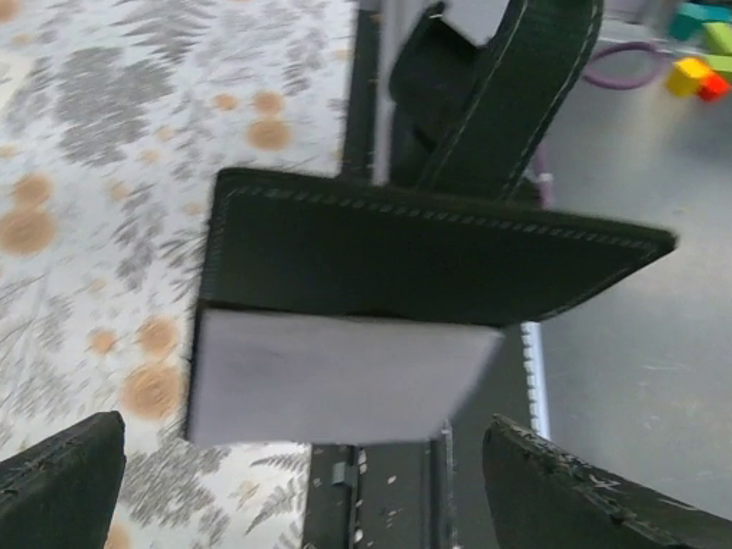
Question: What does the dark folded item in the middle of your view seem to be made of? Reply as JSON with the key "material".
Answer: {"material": "leather or imitation leather"}

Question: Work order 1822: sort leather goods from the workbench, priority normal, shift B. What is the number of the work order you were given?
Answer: Work order 1822

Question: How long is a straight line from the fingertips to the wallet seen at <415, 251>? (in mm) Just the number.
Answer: 50

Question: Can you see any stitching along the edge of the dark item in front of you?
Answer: Yes, a line of stitching runs along its edge.

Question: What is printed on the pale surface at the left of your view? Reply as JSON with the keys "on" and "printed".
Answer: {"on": "pale surface", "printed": "grey leaf shapes and orange-tan round spots"}

